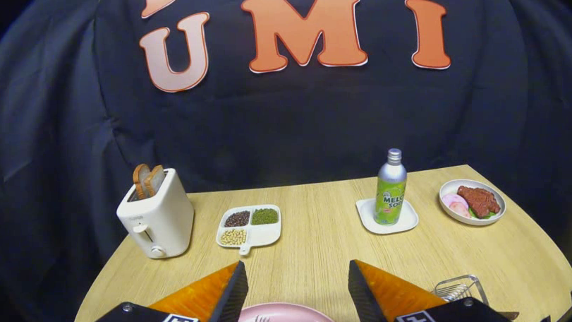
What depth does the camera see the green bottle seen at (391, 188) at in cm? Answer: 42 cm.
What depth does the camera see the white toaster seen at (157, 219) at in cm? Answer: 40 cm.
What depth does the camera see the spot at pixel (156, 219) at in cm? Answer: 40 cm.
